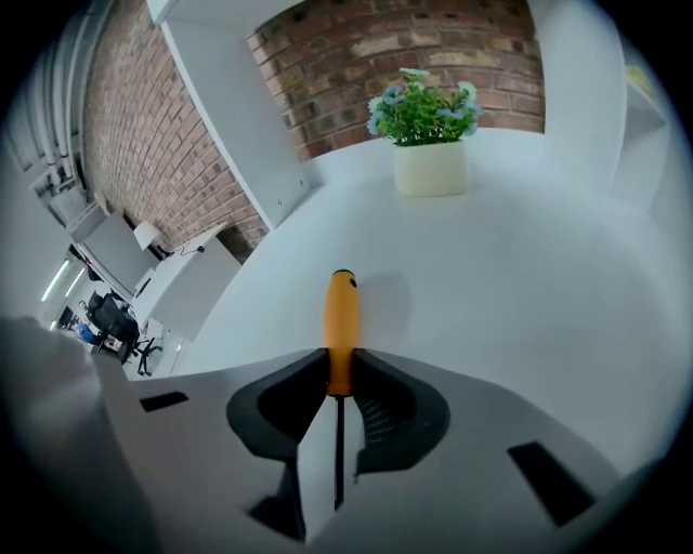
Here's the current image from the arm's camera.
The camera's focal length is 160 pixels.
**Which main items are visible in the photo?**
A screwdriver-like tool, gripper, potted plant, lamp, desk and office chair.

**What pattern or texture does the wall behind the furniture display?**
The wall displays a pattern of reddish-brown bricks separated by lighter mortar lines.

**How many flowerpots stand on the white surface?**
One flowerpot.

**Tell me the distance from the viewpoint to the orange handle at 340,324. Use cm.**
Somewhere near 11.4 cm.

**Say the depth of pixel 198,239. Use cm.**
About 73.2 cm from the camera.

